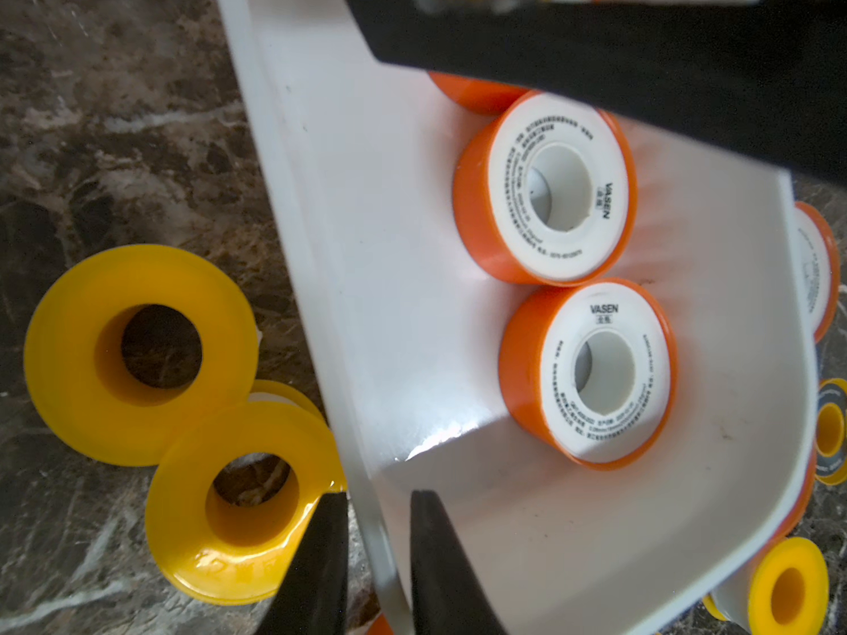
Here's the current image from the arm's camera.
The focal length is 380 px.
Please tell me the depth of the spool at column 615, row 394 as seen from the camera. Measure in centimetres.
16.1

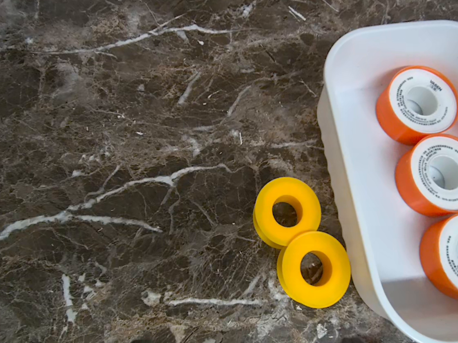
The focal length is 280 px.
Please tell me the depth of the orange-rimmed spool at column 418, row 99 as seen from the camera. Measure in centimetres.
28.0

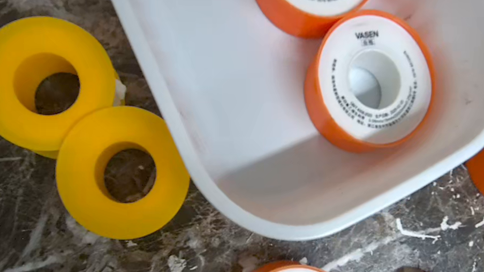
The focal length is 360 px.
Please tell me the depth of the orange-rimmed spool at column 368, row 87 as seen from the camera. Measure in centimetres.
21.6

